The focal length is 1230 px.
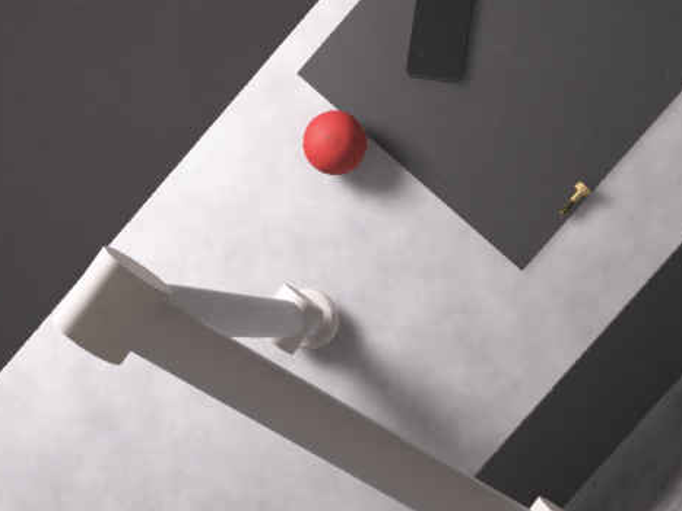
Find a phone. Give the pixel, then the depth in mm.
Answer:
[440, 21], 1491 mm

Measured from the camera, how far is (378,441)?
846mm

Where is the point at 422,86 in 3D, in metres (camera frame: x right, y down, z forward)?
(0.099, -0.204, 1.499)

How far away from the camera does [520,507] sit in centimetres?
87.6

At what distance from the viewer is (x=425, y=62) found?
149.1 cm

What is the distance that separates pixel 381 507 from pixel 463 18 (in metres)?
0.598

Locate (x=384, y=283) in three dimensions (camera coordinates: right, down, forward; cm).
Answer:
(5.3, 3.5, 149.5)

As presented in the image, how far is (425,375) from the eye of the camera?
1.481 meters

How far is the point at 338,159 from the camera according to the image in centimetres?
144.7

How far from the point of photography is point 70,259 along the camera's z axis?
8.142 ft

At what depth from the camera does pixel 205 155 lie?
153.7 cm

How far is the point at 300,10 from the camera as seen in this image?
7.997ft

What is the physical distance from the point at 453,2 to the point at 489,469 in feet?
3.659
